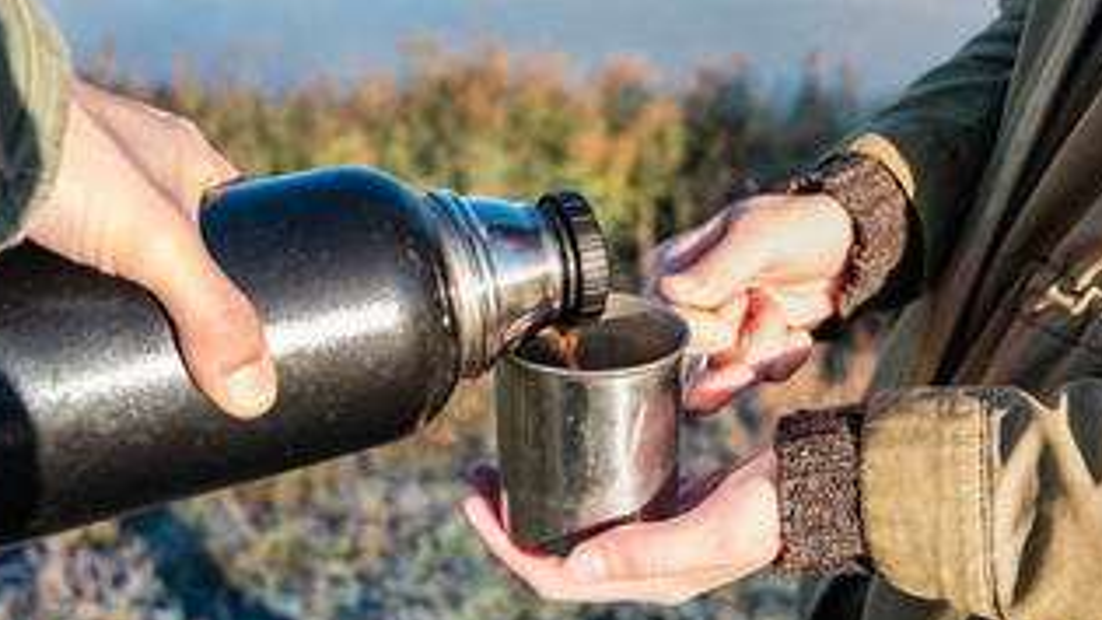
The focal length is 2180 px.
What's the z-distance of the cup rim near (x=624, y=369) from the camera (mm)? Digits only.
853

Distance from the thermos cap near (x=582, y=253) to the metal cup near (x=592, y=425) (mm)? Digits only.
69

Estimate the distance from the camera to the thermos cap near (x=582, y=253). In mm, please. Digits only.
846

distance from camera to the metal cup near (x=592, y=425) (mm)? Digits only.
859

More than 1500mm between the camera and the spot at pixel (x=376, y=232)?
no

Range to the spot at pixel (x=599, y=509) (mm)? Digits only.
879

